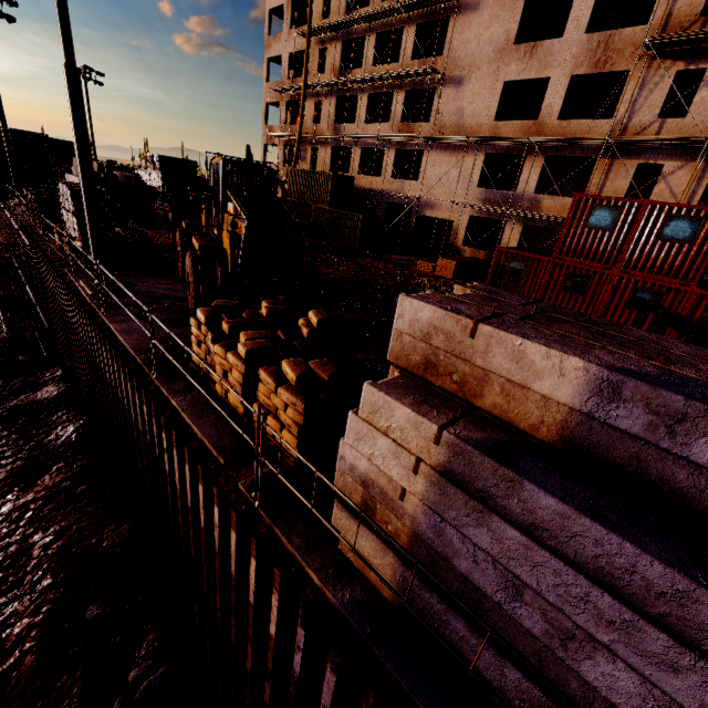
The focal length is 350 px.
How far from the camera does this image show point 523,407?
2.97 metres

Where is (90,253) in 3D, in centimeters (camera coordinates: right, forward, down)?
(-979, 1313, -371)

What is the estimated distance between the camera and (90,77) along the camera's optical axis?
34781 millimetres

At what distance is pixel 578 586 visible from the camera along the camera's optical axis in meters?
2.30

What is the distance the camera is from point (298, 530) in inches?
171

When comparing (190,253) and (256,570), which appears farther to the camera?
(190,253)

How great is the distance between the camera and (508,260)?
16797 millimetres

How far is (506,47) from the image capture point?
72.4 ft

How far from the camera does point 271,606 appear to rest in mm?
4625

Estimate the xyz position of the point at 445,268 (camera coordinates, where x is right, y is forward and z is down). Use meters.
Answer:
(5.42, 21.02, -5.09)

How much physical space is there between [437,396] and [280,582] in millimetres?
2746

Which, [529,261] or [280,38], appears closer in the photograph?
[529,261]

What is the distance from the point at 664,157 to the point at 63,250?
94.5 ft

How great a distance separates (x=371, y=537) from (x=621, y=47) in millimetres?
26912

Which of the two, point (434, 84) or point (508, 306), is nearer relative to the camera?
point (508, 306)

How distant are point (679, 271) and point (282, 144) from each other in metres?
38.3

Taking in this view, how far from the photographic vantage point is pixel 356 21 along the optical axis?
2727cm

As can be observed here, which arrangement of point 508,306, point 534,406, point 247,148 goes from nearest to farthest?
point 534,406
point 508,306
point 247,148

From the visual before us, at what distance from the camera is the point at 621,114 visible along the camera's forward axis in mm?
18922

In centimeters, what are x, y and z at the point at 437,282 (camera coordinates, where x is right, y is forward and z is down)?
(449, 1902, -383)

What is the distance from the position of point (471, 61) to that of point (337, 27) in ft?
44.6

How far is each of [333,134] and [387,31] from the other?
8.59 m

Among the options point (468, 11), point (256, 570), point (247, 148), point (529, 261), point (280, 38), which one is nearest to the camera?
point (256, 570)
